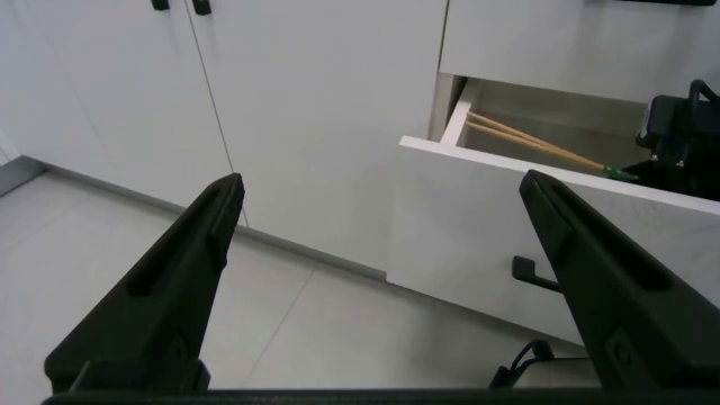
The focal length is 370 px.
Query: Is point (29, 231) less than 41 centimeters out from the lens? (yes/no)
Result: no
Query: I need to know: is point (357, 185) over 110 centimeters from the camera? (yes/no)
Result: no
Query: For my depth test, please say which of point (125, 353) and point (171, 176) is the farther object.
Result: point (171, 176)
